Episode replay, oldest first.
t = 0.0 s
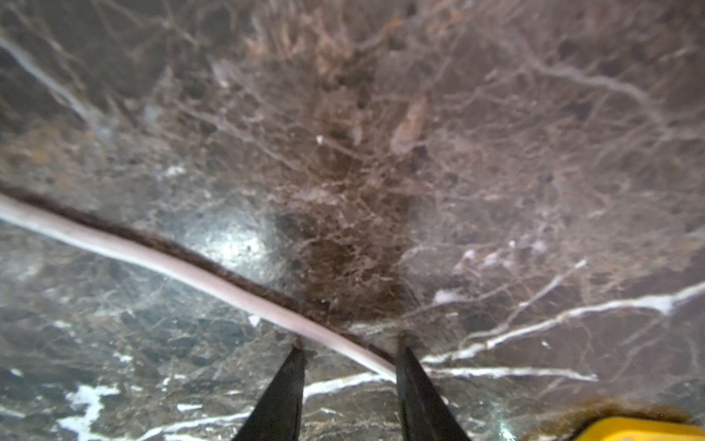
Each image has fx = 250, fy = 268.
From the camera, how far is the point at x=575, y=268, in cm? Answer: It's roughly 8.4 cm from the lens.
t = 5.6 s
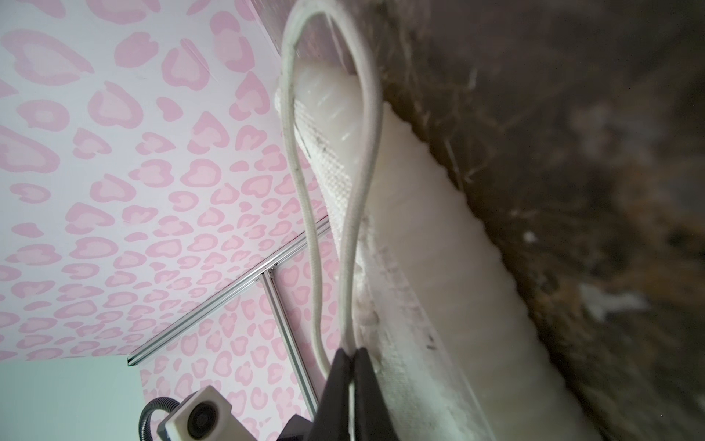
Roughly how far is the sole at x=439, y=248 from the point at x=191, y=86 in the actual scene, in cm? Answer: About 44.5 cm, straight-line.
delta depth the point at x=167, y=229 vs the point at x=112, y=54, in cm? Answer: I'd say 24.3 cm.
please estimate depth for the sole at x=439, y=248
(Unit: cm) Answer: The camera is 6.3 cm from the sole at x=439, y=248.
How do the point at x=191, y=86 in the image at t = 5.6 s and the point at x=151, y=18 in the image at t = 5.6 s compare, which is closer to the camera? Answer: Going with the point at x=151, y=18 in the image at t = 5.6 s.
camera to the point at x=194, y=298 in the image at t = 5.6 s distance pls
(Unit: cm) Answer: Roughly 80.0 cm from the viewpoint.
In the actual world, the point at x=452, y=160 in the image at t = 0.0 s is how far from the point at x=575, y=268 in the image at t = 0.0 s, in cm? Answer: That's roughly 6.2 cm.
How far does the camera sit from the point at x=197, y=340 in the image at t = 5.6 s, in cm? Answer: The point at x=197, y=340 in the image at t = 5.6 s sits about 82.7 cm away.
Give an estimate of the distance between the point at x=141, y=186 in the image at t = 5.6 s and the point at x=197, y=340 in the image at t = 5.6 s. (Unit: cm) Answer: About 59.3 cm.
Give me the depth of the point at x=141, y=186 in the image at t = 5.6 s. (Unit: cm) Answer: The point at x=141, y=186 in the image at t = 5.6 s sits about 44.4 cm away.
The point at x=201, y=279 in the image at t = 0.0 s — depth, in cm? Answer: I'd estimate 7.6 cm.
